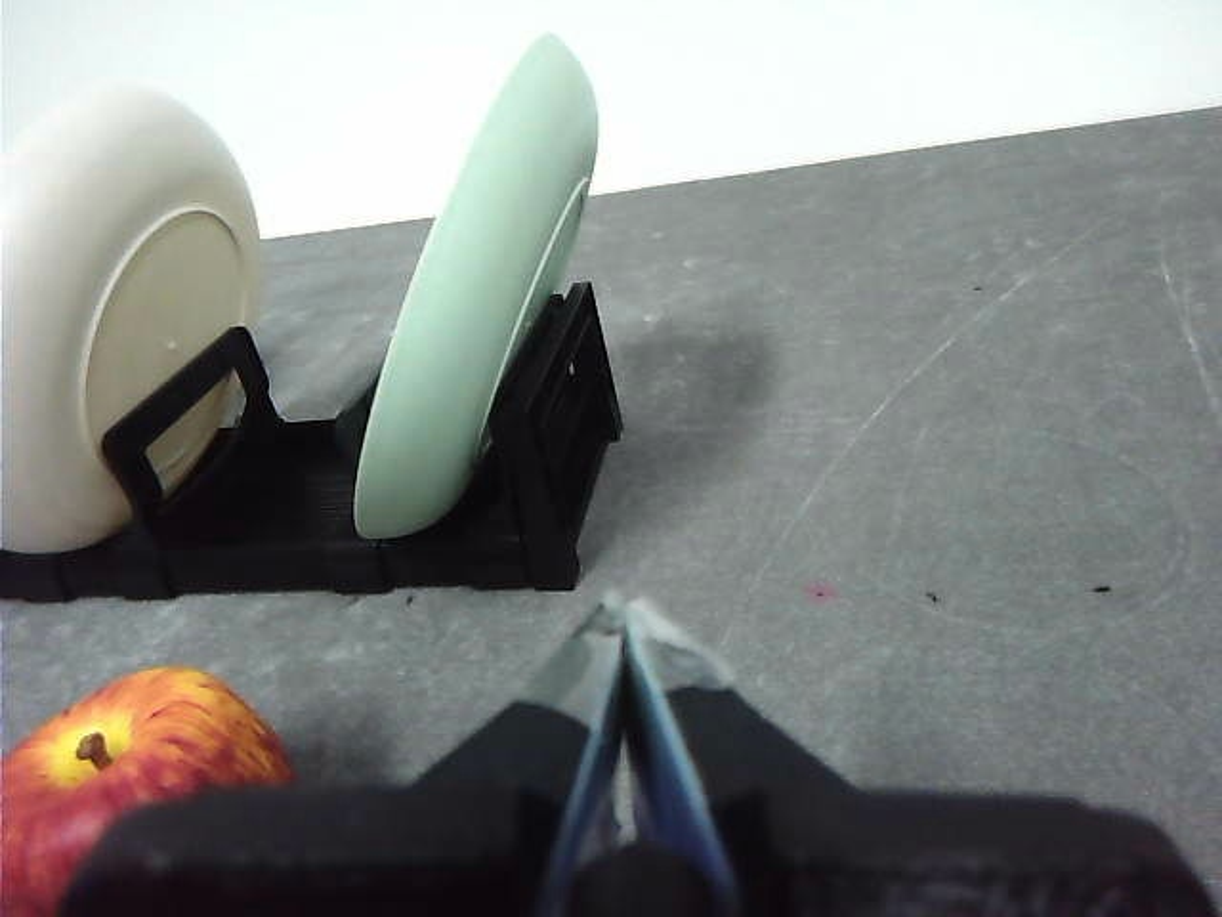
From the viewpoint of this photo, the apple is 210 millimeters away.
End to end, the plate at (493, 256) spans about 176 millimeters.
The distance between the lens and the plate at (493, 256) is 250 millimeters.
